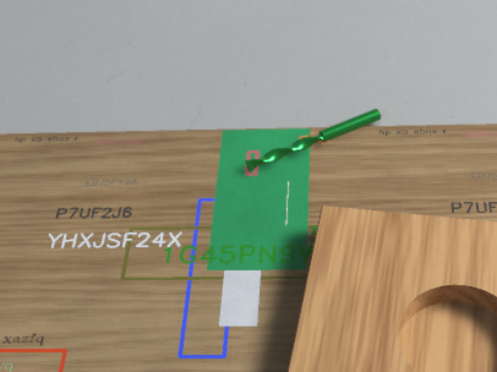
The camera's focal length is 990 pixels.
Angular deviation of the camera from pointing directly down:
43°
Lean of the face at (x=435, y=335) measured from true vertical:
90°
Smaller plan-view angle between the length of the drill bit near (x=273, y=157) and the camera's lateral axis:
25°
